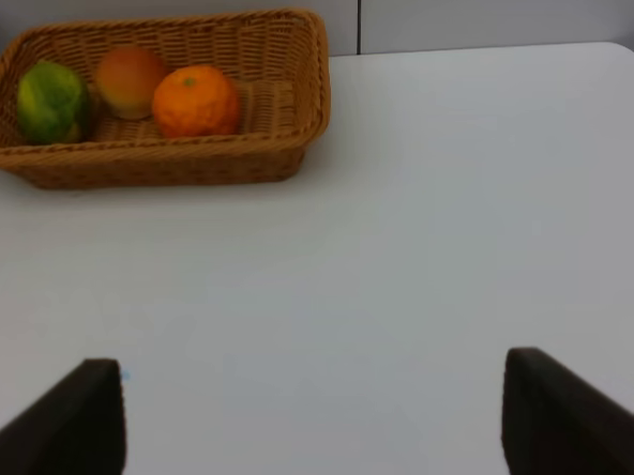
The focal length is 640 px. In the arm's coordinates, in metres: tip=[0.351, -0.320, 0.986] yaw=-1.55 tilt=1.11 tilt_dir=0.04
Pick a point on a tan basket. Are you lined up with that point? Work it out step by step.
Tan basket: at (162, 165)
Spot straight below the gripper: below the picture
Gap right in the picture ~ -0.117 m
Gap up in the picture ~ 0.324 m
Picture right, in the arm's axes = (cos(yaw), sin(yaw)) = (cos(-1.55), sin(-1.55)) = (0.021, -1.000)
Picture up, in the arm's axes = (-sin(yaw), cos(yaw)) = (1.000, 0.021)
Move = gap right * picture right + gap up * picture up = -0.117 * (0.021, -1.000) + 0.324 * (1.000, 0.021) = (0.322, 0.124) m
Goal = tip + move = (0.351, -0.320) + (0.322, 0.124) = (0.673, -0.196) m
Length of the move = sqrt(0.322**2 + 0.124**2) = 0.345 m
Lined up (within 0.02 m)? 0.345 >= 0.02, so no
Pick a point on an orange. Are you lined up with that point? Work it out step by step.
Orange: at (196, 102)
Spot straight below the gripper: below the picture
Gap right in the picture ~ -0.089 m
Gap up in the picture ~ 0.372 m
Picture right, in the arm's axes = (cos(yaw), sin(yaw)) = (cos(-1.55), sin(-1.55)) = (0.021, -1.000)
Picture up, in the arm's axes = (-sin(yaw), cos(yaw)) = (1.000, 0.021)
Move = gap right * picture right + gap up * picture up = -0.089 * (0.021, -1.000) + 0.372 * (1.000, 0.021) = (0.370, 0.097) m
Goal = tip + move = (0.351, -0.320) + (0.370, 0.097) = (0.721, -0.223) m
Length of the move = sqrt(0.370**2 + 0.097**2) = 0.383 m
Lined up (within 0.02 m)? 0.383 >= 0.02, so no
